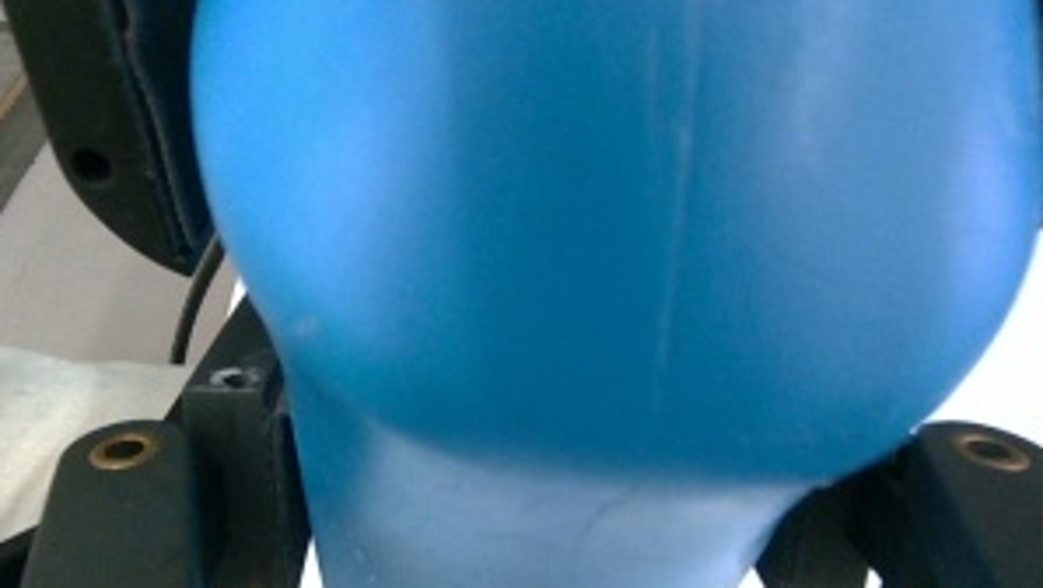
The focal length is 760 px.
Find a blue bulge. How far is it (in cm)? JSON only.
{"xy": [624, 152], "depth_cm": 4.1}
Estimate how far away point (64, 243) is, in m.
1.319
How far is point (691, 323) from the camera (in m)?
0.043
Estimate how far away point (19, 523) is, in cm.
42.8
